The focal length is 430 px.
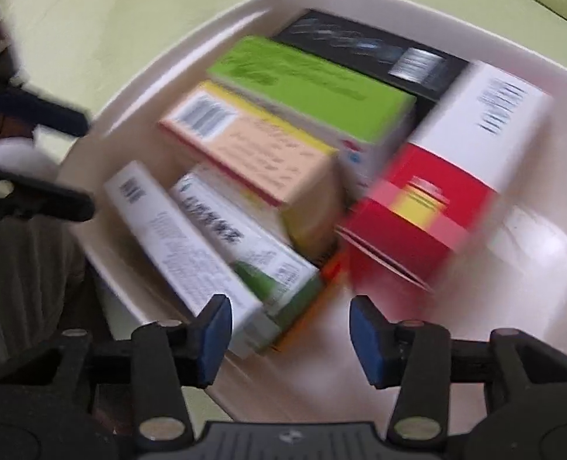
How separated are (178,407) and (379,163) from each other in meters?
0.174

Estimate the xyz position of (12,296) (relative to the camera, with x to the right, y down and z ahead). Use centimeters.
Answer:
(-18.4, 4.8, 25.1)

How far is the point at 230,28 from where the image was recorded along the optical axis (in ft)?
0.860

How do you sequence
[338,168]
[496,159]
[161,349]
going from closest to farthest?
[161,349] < [496,159] < [338,168]

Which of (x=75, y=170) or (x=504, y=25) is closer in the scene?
(x=75, y=170)

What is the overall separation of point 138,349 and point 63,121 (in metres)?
0.158

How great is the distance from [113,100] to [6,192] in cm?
10.9

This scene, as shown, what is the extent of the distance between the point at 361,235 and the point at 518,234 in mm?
150

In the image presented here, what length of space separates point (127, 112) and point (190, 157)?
0.048m

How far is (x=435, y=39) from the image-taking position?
22.6 cm

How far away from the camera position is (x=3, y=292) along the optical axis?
0.805 feet

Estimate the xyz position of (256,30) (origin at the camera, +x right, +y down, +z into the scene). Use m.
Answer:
(-0.018, -0.133, 0.268)

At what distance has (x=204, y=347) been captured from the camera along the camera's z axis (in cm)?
10.4

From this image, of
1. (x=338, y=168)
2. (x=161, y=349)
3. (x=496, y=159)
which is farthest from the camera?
(x=338, y=168)

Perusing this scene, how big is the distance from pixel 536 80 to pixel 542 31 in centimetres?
27.5

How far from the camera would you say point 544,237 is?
253 mm

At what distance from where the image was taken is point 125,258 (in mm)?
224

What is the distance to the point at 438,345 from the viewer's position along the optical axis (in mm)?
90

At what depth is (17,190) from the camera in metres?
0.154

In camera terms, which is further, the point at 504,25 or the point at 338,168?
the point at 504,25

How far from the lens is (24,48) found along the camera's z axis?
55.3 cm

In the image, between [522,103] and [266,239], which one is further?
[266,239]

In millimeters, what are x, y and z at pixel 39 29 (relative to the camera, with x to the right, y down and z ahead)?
(-404, -322, 575)
